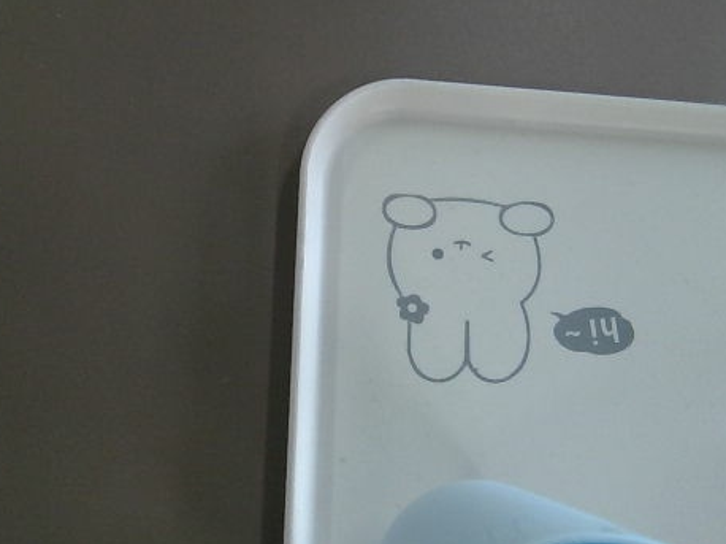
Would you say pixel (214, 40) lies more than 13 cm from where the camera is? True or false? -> true
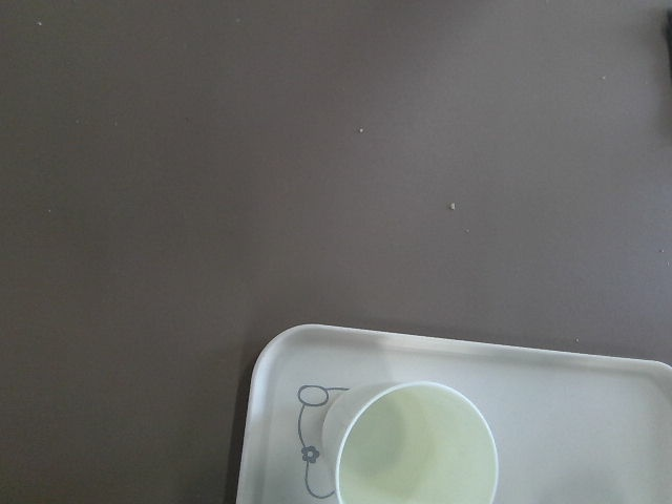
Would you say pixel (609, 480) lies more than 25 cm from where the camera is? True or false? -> true
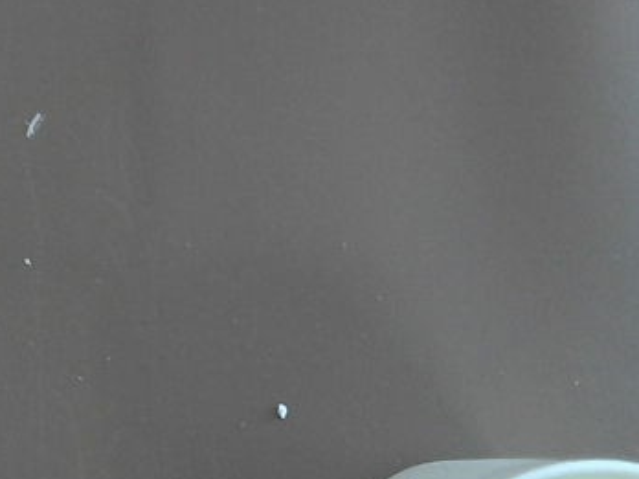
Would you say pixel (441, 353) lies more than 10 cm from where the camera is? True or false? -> true
